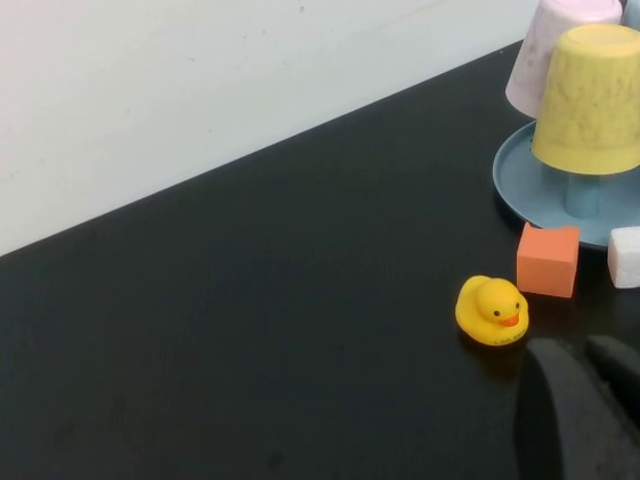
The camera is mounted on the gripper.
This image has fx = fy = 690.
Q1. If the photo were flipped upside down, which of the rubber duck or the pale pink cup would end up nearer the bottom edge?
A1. the pale pink cup

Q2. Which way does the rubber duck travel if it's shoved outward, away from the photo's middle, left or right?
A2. right

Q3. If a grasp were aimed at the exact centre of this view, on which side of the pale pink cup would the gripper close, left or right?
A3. left

